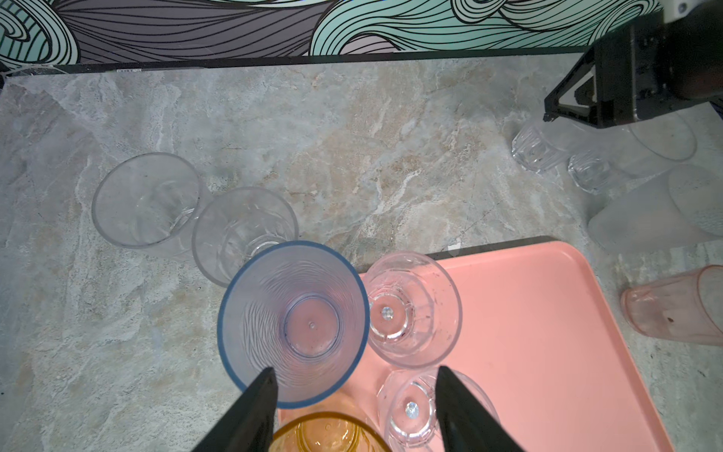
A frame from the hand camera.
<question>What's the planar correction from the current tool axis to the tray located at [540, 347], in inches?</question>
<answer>8.2 inches to the right and 6.0 inches down</answer>
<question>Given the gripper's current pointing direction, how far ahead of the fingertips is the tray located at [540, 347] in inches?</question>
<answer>5.4 inches</answer>
